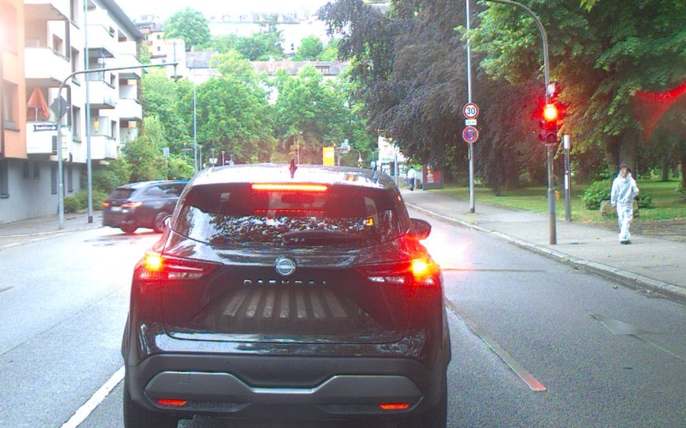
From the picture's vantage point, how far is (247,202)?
5194 millimetres

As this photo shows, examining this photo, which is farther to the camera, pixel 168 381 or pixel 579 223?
pixel 579 223

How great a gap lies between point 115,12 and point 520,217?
37101mm

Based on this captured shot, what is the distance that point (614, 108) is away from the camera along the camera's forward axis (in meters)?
32.6

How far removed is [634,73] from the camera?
108 ft

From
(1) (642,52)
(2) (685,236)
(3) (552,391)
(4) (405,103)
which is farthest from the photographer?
(4) (405,103)

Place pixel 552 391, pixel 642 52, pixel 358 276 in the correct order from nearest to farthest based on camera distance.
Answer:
pixel 358 276 → pixel 552 391 → pixel 642 52

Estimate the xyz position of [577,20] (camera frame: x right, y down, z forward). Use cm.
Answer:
(764, -602, 3263)

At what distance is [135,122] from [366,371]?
69274 millimetres

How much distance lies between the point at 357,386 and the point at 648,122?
3058 centimetres

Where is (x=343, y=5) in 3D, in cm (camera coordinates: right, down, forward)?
(5, -1245, 6251)

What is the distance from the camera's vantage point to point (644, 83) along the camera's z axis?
109 feet

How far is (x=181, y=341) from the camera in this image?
517 centimetres

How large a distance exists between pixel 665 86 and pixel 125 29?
4461 cm

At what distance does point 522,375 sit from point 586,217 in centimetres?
2334

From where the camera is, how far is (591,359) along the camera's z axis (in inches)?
347

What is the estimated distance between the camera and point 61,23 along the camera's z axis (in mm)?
45806

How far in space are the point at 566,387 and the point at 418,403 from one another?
2.87m

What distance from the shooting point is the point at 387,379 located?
5.11m

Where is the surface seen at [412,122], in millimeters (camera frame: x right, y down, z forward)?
(3835, -4767, 55018)

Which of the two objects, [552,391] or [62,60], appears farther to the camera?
[62,60]

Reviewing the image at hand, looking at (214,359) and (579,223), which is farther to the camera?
(579,223)

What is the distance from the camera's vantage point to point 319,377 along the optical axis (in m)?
5.10
